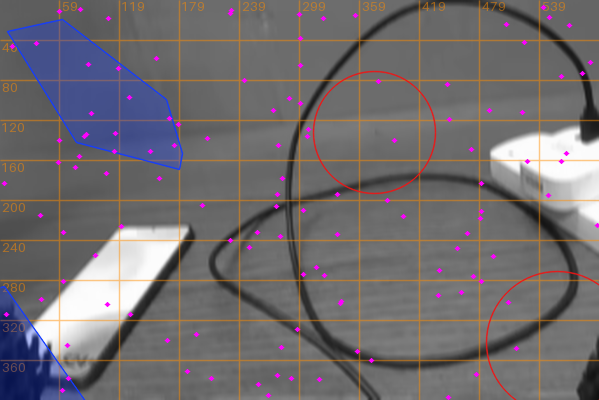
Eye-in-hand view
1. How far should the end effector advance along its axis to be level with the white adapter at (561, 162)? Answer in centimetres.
~26.0 centimeters
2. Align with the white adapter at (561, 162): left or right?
Right
